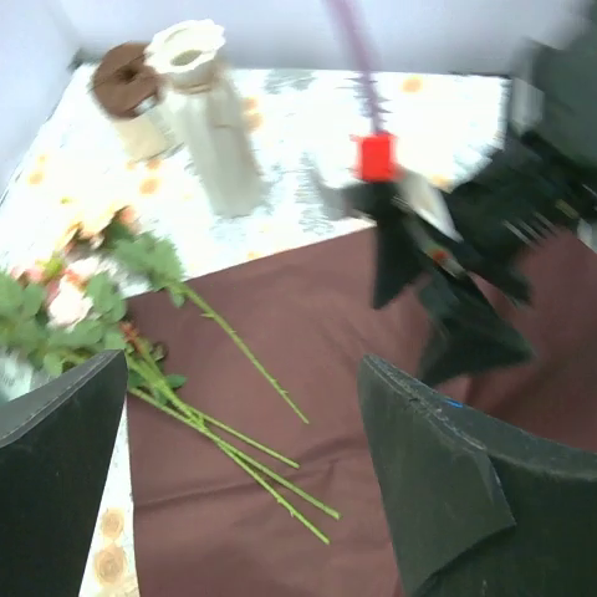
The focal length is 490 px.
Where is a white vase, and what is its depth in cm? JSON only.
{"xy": [202, 106], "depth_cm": 49.3}
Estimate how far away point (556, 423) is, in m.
0.474
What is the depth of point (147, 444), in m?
0.558
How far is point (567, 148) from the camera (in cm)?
22.5
